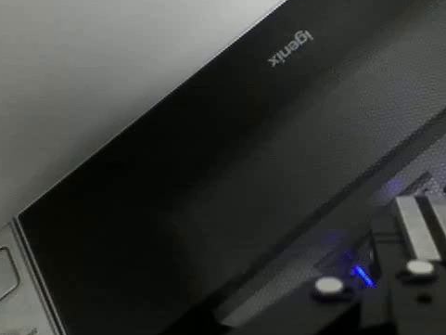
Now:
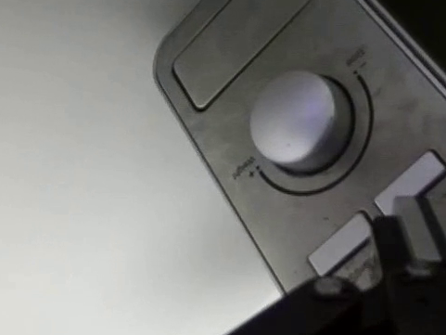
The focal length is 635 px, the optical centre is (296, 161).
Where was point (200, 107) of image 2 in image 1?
out of view
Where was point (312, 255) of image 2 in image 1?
out of view
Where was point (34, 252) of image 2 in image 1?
out of view
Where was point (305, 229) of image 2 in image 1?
out of view
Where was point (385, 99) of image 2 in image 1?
out of view
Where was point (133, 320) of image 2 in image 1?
out of view
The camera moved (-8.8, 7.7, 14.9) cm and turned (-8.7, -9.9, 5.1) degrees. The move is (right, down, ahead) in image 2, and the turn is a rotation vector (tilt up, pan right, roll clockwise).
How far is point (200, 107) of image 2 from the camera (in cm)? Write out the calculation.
Match in image 1: out of view, so can't triangulate
Estimated depth ≈ 22.8 cm
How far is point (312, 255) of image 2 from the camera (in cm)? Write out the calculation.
Match in image 1: out of view, so can't triangulate
Estimated depth ≈ 19.0 cm
